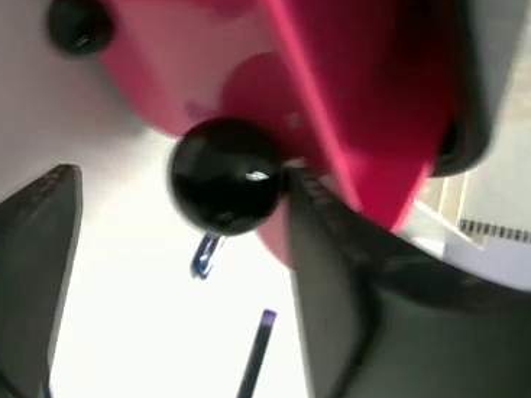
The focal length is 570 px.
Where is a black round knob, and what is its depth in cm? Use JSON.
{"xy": [226, 164], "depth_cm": 13.8}
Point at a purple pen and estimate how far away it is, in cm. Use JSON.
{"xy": [258, 352], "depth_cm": 45.5}
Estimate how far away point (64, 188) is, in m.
0.13
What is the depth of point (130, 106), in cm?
31.9
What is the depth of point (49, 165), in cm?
28.1
